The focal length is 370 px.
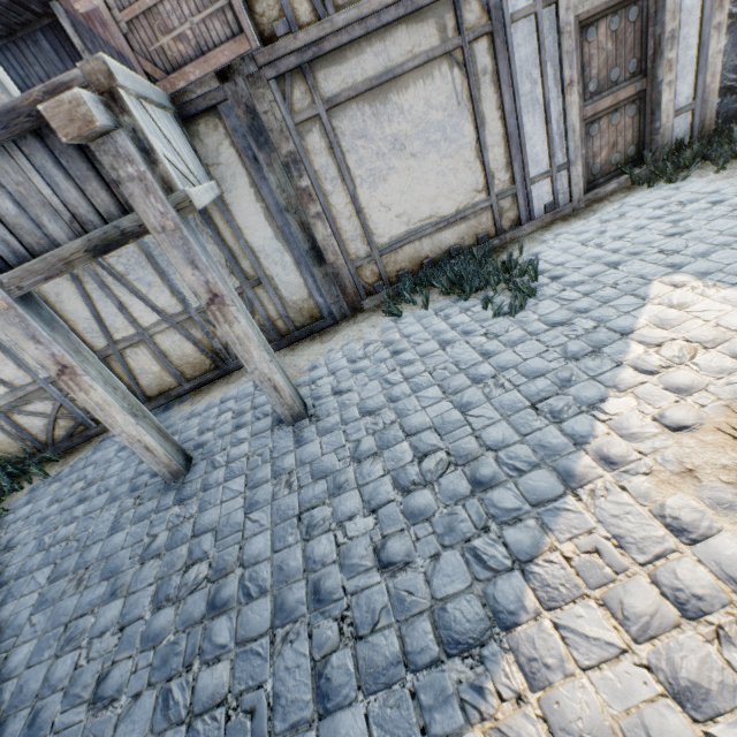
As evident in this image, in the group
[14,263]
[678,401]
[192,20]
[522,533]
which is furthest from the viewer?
[192,20]

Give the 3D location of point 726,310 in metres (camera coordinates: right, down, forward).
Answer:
(2.80, -0.46, 2.89)

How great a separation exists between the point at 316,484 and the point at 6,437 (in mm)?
5084

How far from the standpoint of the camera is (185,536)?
3.15m

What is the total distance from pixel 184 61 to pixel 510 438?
454cm

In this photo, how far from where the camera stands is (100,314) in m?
4.66

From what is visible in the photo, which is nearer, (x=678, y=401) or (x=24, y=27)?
(x=678, y=401)

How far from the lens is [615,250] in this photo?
13.7 ft

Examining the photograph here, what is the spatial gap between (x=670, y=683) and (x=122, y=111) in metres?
4.18

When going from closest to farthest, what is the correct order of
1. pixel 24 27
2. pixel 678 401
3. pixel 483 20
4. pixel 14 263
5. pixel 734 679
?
1. pixel 734 679
2. pixel 678 401
3. pixel 14 263
4. pixel 483 20
5. pixel 24 27

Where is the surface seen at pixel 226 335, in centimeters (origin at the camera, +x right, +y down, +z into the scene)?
(-125, -29, 323)

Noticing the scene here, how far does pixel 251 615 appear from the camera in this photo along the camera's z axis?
237cm

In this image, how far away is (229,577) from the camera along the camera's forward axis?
105 inches

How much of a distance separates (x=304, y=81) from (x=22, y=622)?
5764 millimetres

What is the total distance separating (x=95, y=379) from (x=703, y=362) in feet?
15.6

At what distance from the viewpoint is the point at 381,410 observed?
3.49 m

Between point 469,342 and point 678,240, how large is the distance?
8.07 feet

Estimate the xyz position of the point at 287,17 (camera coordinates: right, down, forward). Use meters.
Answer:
(-0.82, -3.53, 3.71)

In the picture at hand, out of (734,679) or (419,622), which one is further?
(419,622)

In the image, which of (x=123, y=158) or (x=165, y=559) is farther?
(x=165, y=559)

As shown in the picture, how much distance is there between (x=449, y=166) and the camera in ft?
15.6

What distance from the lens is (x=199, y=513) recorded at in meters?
3.31

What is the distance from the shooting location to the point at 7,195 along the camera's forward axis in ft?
8.24
